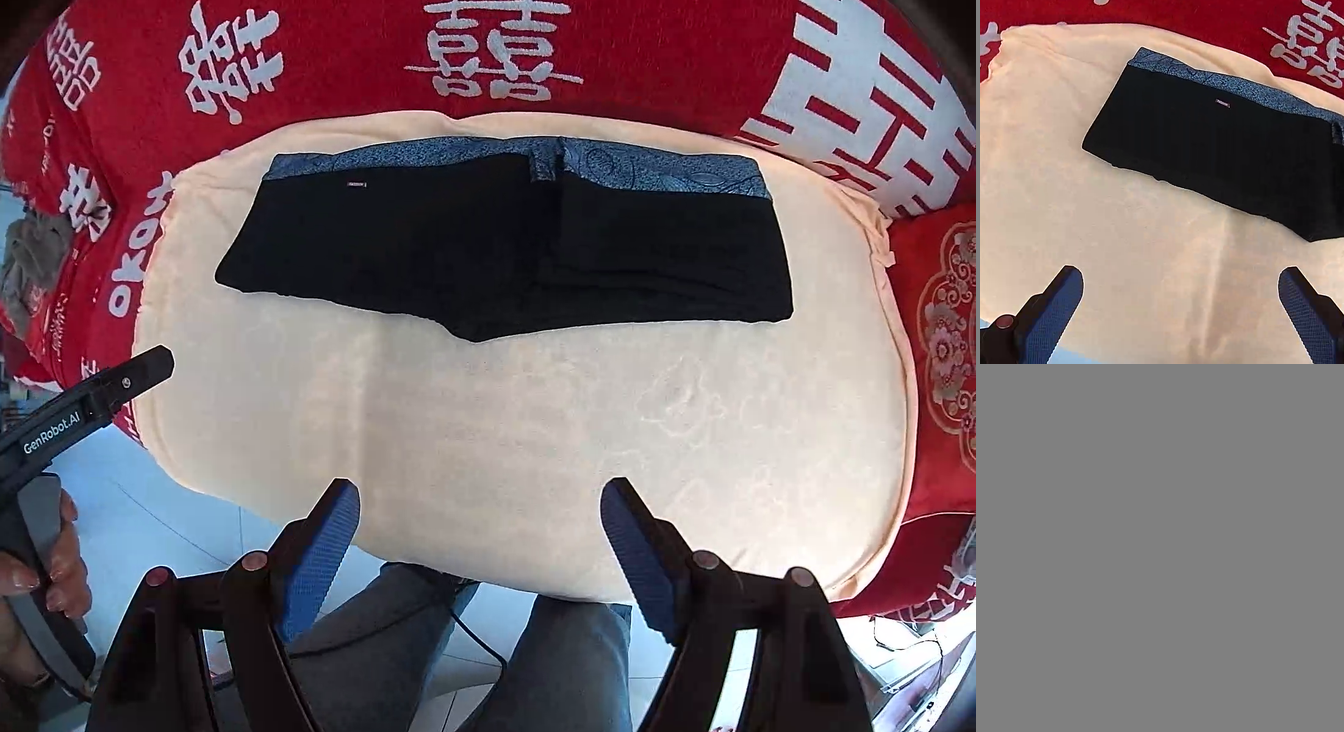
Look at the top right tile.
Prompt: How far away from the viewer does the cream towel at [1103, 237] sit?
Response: 11.7 inches

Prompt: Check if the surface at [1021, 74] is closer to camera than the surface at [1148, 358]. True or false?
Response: false

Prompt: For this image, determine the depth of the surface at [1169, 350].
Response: 11.0 inches

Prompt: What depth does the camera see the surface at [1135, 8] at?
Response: 13.3 inches

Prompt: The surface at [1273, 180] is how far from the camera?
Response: 12.3 inches

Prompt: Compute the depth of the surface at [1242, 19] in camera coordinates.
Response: 12.6 inches

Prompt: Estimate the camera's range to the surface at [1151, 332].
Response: 11.0 inches

